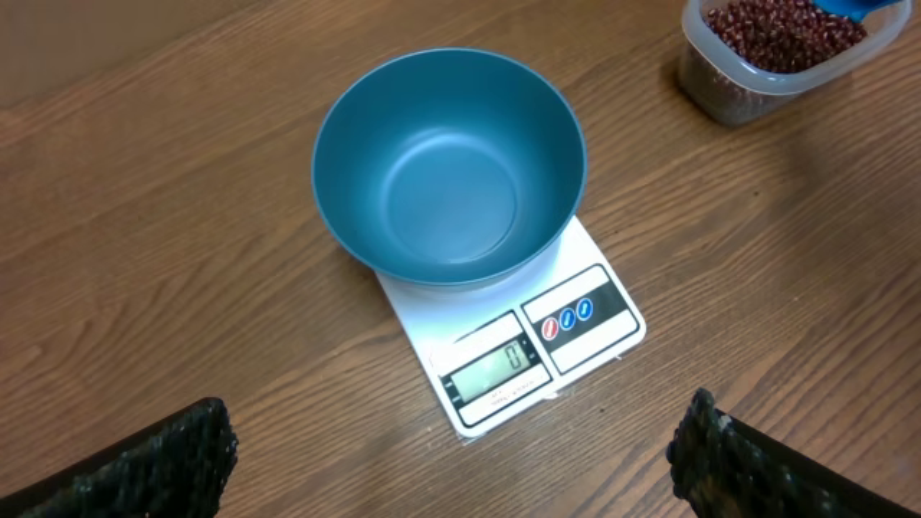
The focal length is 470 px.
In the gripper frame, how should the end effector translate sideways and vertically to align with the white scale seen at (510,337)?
It's 0.03 m to the right and 0.12 m down in the gripper's frame.
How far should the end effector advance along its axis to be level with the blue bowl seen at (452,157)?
0.28 m along the approach axis.
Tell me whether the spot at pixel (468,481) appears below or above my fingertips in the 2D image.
In the 2D image, the spot at pixel (468,481) is below the fingertips.
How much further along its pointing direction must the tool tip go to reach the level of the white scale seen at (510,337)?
About 0.20 m.
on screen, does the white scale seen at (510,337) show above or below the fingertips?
In the picture, the white scale seen at (510,337) is above the fingertips.
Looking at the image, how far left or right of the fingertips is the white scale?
Looks like 0.03 m to the right.
